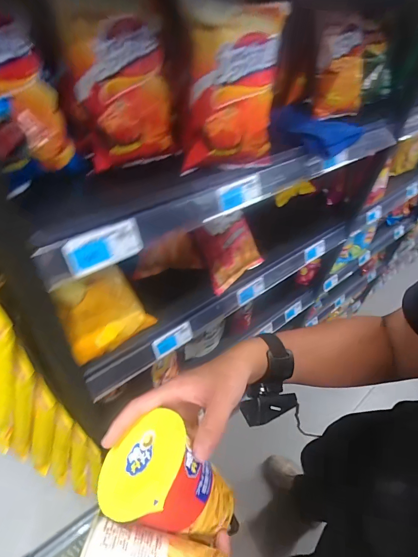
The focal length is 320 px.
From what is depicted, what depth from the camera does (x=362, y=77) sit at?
67.5cm

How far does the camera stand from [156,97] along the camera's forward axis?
413mm

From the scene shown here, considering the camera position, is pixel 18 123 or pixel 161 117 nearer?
pixel 18 123

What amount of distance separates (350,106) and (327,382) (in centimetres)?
57.5

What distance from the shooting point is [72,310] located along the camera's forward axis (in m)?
0.476

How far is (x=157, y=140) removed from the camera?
0.436m

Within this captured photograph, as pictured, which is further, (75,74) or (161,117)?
(161,117)

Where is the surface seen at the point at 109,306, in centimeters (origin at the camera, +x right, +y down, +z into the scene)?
(-16.2, 4.7, 52.1)

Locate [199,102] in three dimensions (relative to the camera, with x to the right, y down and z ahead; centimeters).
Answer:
(-1.2, -21.6, 39.2)

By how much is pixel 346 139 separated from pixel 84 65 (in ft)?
1.330

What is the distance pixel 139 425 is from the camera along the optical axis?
0.297 meters

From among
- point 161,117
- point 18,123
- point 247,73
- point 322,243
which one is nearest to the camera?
point 18,123

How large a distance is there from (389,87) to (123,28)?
66.2cm

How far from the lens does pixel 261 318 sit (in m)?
1.007

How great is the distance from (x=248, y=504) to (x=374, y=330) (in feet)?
3.605

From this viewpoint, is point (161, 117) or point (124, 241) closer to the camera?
point (124, 241)

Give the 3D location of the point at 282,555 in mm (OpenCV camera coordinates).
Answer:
(256, 964, 1095)

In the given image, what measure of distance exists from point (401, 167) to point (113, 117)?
1.017 m

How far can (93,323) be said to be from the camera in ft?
1.597

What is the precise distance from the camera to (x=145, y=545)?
9.49 inches

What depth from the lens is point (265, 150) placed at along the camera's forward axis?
45.4cm

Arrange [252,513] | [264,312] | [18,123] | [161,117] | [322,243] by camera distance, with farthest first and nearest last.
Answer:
1. [252,513]
2. [264,312]
3. [322,243]
4. [161,117]
5. [18,123]

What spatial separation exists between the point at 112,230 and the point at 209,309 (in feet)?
1.045
